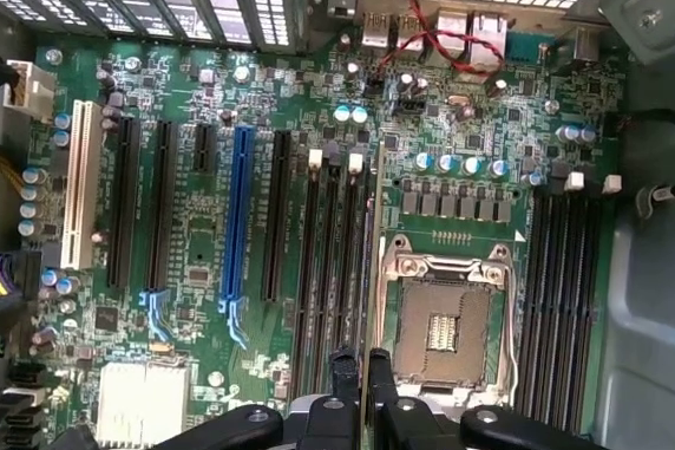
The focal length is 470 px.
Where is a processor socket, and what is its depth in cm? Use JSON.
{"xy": [441, 325], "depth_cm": 25.4}
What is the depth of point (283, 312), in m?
0.253
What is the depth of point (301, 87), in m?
0.251
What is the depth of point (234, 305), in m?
0.237
